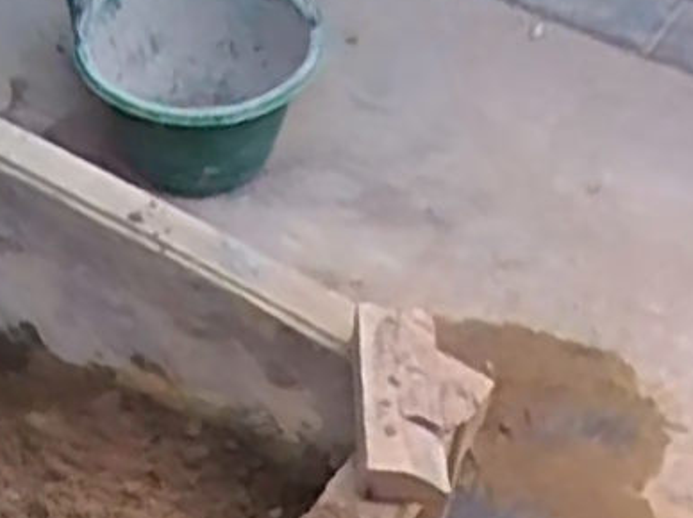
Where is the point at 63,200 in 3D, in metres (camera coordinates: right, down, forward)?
(-0.221, -0.045, 0.950)

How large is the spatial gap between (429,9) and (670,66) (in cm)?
30.4

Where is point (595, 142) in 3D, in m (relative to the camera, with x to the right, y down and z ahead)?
(0.289, -0.137, 1.470)

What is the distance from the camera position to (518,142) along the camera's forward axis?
1.471m

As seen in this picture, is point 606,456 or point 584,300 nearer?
point 606,456

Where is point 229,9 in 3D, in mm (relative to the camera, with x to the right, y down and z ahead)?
(-136, -291, 1426)

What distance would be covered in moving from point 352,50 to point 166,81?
24.5 cm

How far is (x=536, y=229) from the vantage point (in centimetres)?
137.7

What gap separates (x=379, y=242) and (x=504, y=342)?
0.177 meters

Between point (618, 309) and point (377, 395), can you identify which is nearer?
point (377, 395)

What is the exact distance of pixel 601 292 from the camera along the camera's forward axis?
4.345 feet

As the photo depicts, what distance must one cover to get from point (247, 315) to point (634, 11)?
0.909 metres

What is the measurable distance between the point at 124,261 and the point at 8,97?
2.350 feet

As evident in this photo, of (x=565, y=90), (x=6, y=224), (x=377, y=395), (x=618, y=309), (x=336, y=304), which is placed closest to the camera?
(x=377, y=395)

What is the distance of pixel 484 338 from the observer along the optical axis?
127.6 centimetres

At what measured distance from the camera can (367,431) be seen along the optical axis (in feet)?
2.539

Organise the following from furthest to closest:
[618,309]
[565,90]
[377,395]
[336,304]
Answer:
1. [565,90]
2. [618,309]
3. [336,304]
4. [377,395]

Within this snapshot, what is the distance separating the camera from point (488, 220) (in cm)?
138.0

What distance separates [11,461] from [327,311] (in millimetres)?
318

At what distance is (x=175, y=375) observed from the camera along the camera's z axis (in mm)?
1013

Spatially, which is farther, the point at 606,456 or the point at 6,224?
the point at 606,456

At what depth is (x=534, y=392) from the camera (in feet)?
4.024

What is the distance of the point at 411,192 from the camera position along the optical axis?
1.404m
